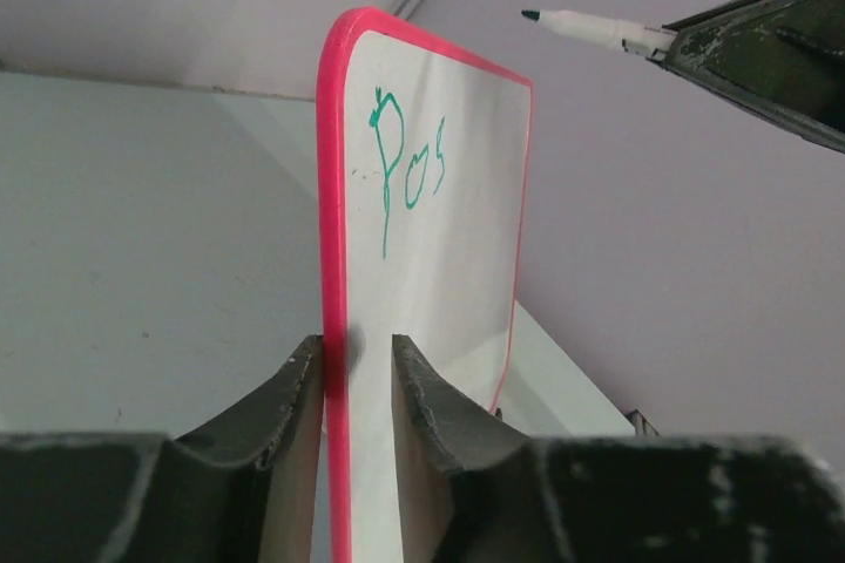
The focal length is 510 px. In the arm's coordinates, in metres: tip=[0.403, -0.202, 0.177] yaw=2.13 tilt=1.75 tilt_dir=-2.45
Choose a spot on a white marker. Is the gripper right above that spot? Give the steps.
White marker: pixel (642, 40)
Where the gripper would land: (359, 346)
Error right in the picture ≈ 0.051 m
Error up in the picture ≈ 0.105 m
Picture right, in the arm's axes = (cos(yaw), sin(yaw)) = (cos(2.13), sin(2.13)) = (-0.531, 0.848)
Picture up, in the arm's axes = (-sin(yaw), cos(yaw)) = (-0.848, -0.531)
Move = error right · picture right + error up · picture up = 0.051 · (-0.531, 0.848) + 0.105 · (-0.848, -0.531) = (-0.116, -0.013) m
Goal = tip + move = (0.403, -0.202) + (-0.116, -0.013) = (0.287, -0.215) m
Length of the move = √((-0.116)² + (-0.013)²) = 0.117 m
Lined up (within 0.02 m)? 0.117 ≥ 0.02, so no
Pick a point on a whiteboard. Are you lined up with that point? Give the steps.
Whiteboard: pixel (421, 106)
Where the gripper would land: (359, 346)
Error right in the picture ≈ -0.015 m (measured parallel to the ground, though from here the point appears right of the landing spot)
Error up in the picture ≈ 0.054 m
Picture right, in the arm's axes = (cos(yaw), sin(yaw)) = (cos(2.13), sin(2.13)) = (-0.531, 0.848)
Picture up, in the arm's axes = (-sin(yaw), cos(yaw)) = (-0.848, -0.531)
Move = error right · picture right + error up · picture up = -0.015 · (-0.531, 0.848) + 0.054 · (-0.848, -0.531) = (-0.038, -0.041) m
Goal = tip + move = (0.403, -0.202) + (-0.038, -0.041) = (0.365, -0.243) m
Length of the move = √((-0.038)² + (-0.041)²) = 0.056 m
Lined up (within 0.02 m)? 0.056 ≥ 0.02, so no
